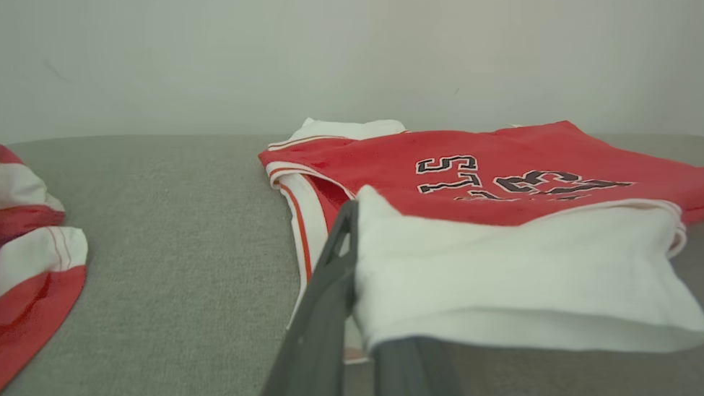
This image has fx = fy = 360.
- Given 41 cm, is point <312, 183> nearer the camera than that?
- Yes
- how far between point <136, 360> and point <190, 100>
- 39.3 cm
- Pick the farther one: point <116, 355> or point <415, 46>.
- Point <415, 46>
